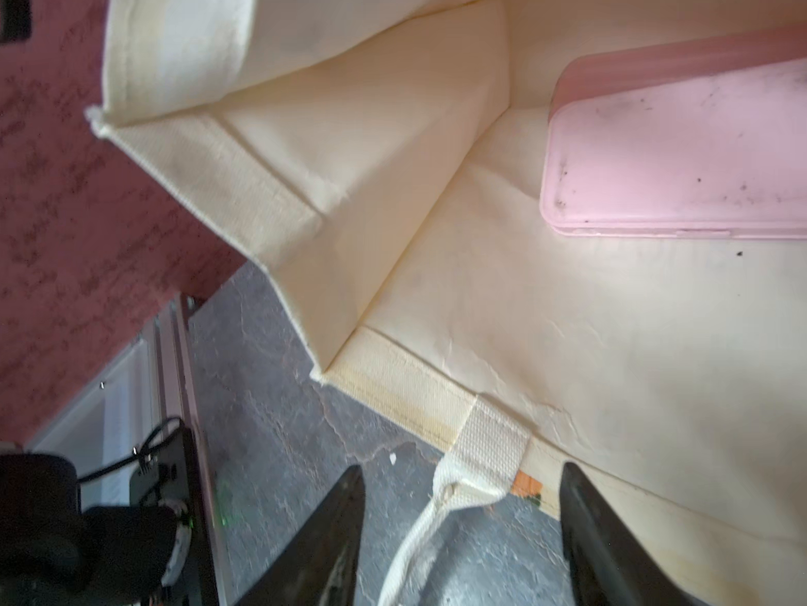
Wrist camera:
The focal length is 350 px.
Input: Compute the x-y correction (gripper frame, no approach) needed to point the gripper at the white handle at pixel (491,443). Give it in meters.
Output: Right 0.018 m; down 0.066 m.
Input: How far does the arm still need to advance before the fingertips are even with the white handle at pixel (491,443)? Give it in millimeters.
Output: 72 mm.
